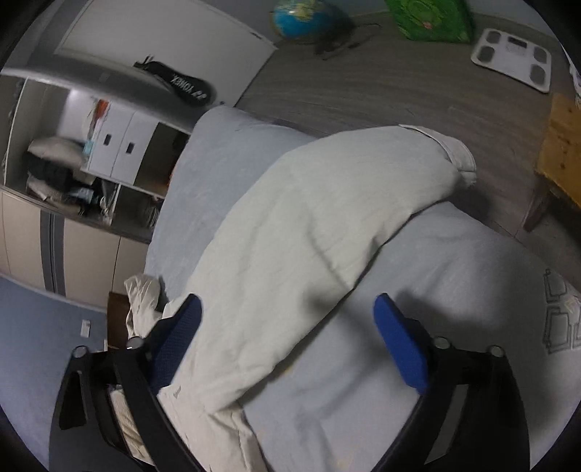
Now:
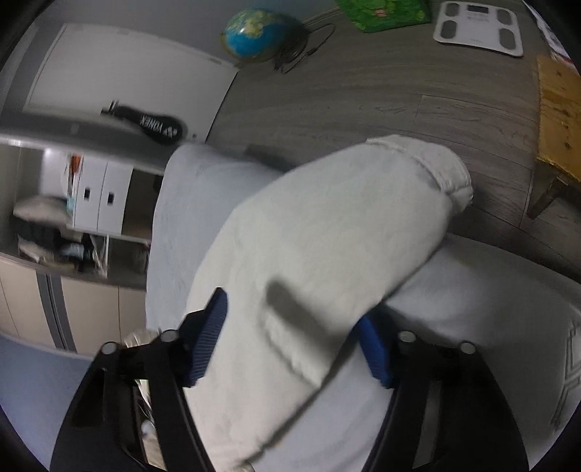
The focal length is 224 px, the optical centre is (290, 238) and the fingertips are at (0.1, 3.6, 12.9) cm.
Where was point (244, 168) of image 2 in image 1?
[285, 130]
